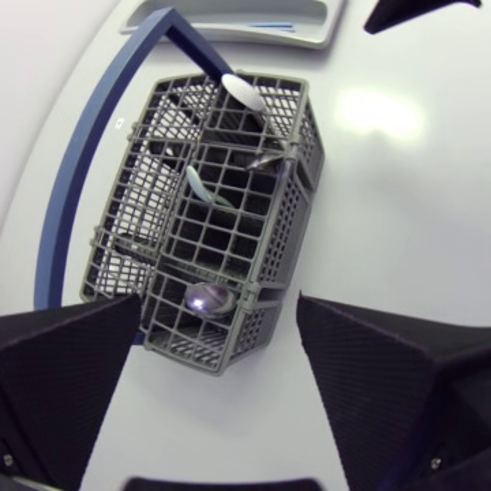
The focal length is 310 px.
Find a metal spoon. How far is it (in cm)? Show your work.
Location: (206, 296)
Edge pixels: (183, 301), (235, 301)
Apparent size = 235 - 183 = 52 px
True size: about 3.2 cm
Depth = focal length * true size / apparent size = 310 * 3.2 / 52 = 19.1 cm
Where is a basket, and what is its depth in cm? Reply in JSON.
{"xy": [206, 205], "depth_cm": 21.7}
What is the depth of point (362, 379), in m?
0.063
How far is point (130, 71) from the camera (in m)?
0.144
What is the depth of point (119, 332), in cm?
9.0
